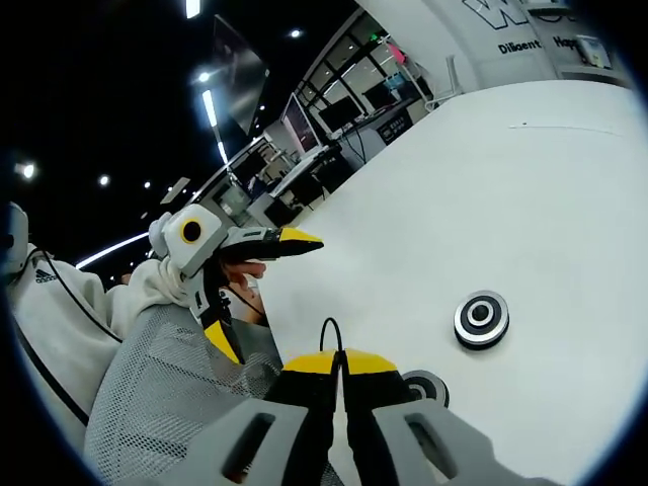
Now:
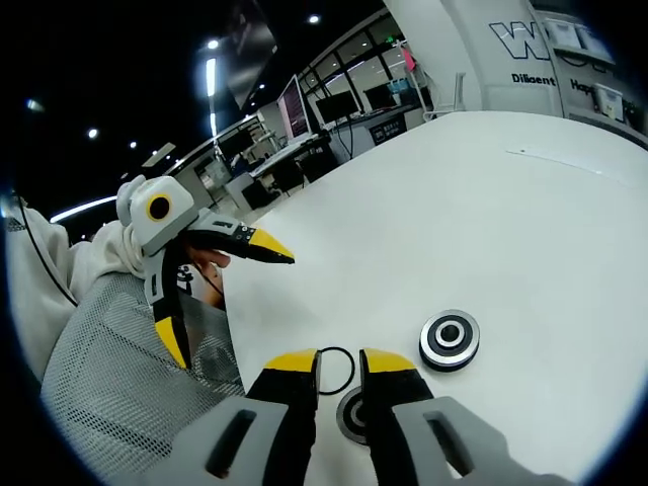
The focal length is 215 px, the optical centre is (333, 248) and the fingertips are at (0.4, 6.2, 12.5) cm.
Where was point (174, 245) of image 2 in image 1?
[211, 265]
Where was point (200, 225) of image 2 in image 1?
[232, 240]
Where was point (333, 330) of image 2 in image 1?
[373, 325]
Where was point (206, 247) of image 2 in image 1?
[240, 261]
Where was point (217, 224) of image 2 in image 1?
[247, 235]
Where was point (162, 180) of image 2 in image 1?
[188, 208]
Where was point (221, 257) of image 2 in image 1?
[256, 266]
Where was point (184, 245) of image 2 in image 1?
[220, 264]
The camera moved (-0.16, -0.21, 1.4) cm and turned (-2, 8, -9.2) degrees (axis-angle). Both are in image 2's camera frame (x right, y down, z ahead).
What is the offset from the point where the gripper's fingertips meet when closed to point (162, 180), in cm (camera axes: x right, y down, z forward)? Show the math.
Same point in image 1: (188, 208)
Lens distortion: too large to triangulate
Depth ≈ 15.3 cm
Right of the camera ≈ -16.8 cm
Down from the camera ≈ -6.7 cm
Offset = (right, down, depth) - fingertips = (-16.8, -6.7, 15.3) - (0.4, 6.2, 12.5) = (-17.2, -12.9, 2.8) cm
Between the fingers? no
